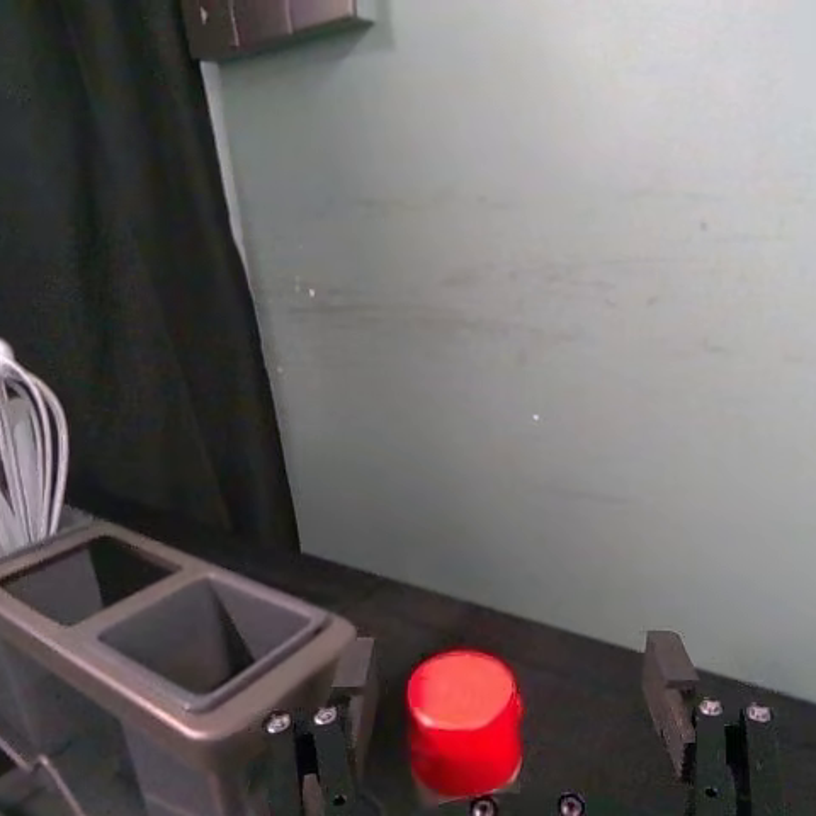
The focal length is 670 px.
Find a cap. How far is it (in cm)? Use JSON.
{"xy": [463, 723], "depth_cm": 16.0}
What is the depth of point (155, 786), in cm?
22.2
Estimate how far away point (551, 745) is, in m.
0.368
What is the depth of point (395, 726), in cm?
39.2
